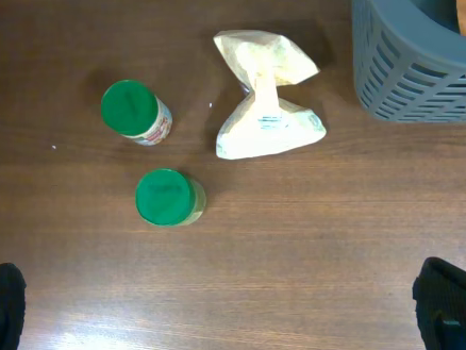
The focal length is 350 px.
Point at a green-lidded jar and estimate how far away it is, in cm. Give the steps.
Position in the image: (169, 193)
Endpoints: (171, 169), (171, 226)
Apparent size = 226 - 169 = 57 px
Physical size ≈ 6.3 cm
Depth = focal length · physical size / apparent size = 350 · 6.3 / 57 = 38.7 cm
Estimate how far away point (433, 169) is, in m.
0.43
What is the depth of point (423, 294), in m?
0.09
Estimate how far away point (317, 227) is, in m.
0.44
